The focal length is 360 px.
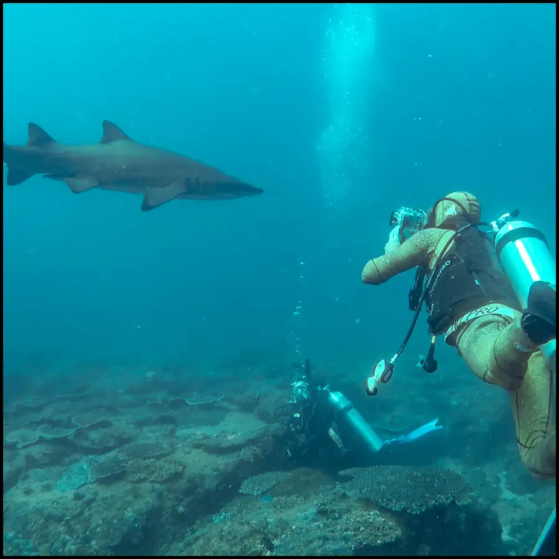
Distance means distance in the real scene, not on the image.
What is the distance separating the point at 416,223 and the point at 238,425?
24.5 ft

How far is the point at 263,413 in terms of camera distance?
11320mm

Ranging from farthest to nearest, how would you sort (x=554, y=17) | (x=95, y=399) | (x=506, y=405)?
(x=554, y=17) > (x=95, y=399) > (x=506, y=405)

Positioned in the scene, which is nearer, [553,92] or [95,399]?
[95,399]

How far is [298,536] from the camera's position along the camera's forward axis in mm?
5152

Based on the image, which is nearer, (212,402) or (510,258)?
(510,258)

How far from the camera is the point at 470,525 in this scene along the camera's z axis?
5848mm

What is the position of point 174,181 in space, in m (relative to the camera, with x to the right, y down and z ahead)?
(-1.64, -1.53, 5.65)

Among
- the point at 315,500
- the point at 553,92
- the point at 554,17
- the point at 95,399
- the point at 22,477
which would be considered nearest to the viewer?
the point at 315,500

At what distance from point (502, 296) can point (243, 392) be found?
12.4m

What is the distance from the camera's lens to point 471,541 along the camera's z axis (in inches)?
227

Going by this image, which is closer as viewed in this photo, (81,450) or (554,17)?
(81,450)

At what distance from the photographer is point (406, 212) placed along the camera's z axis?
4.80 metres

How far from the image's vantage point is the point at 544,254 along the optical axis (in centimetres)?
324

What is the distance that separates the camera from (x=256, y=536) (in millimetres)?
5344

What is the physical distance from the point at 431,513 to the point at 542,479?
360 centimetres

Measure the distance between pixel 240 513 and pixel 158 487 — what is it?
1.95 m

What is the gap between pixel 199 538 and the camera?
559 cm

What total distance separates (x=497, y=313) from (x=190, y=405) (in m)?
11.7

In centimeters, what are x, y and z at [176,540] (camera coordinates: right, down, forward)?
(-183, 463, 638)

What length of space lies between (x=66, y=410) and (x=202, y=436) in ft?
21.1

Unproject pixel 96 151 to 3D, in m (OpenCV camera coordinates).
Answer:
(-2.90, -2.02, 5.71)

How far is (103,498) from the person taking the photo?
6914 millimetres
